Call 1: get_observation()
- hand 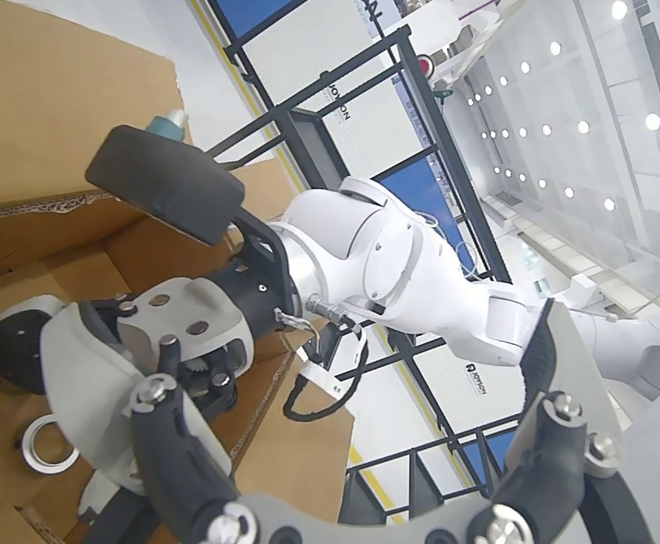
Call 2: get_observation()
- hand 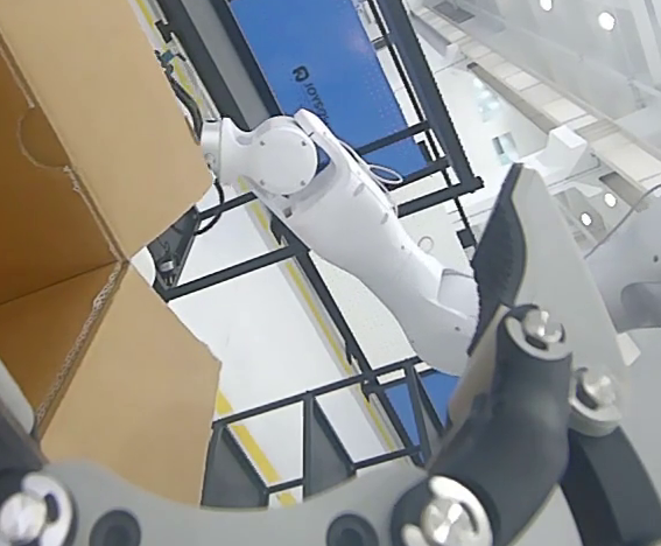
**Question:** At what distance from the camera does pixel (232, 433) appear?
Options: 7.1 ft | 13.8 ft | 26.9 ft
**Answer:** 7.1 ft

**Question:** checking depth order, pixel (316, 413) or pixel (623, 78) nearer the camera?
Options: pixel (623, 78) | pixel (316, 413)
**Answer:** pixel (316, 413)

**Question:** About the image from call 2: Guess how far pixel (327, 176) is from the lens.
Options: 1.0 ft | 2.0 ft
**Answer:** 2.0 ft

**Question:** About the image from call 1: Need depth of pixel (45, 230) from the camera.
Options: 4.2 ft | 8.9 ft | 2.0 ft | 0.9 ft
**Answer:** 0.9 ft

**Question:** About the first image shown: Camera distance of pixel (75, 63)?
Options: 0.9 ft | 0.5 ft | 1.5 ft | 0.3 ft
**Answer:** 0.9 ft

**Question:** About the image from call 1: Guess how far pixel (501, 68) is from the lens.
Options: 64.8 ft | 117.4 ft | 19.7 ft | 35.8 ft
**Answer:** 19.7 ft

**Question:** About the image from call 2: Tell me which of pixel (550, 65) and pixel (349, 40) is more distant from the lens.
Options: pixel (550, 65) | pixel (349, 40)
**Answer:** pixel (550, 65)

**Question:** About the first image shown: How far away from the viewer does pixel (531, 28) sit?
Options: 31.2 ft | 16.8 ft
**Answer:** 16.8 ft

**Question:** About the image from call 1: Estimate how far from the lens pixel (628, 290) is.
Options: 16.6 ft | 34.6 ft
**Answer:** 16.6 ft

